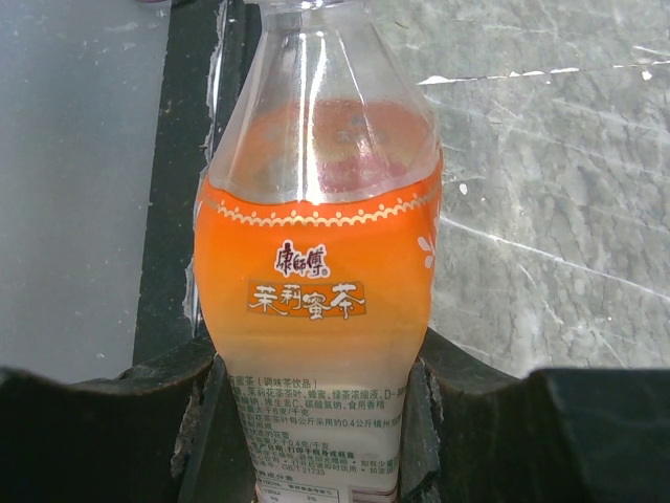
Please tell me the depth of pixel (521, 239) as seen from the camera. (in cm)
27.5
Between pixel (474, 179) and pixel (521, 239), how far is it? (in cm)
5.2
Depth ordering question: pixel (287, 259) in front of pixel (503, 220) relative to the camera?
yes
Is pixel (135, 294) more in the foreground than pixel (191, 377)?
no
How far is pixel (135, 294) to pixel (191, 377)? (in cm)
29.3
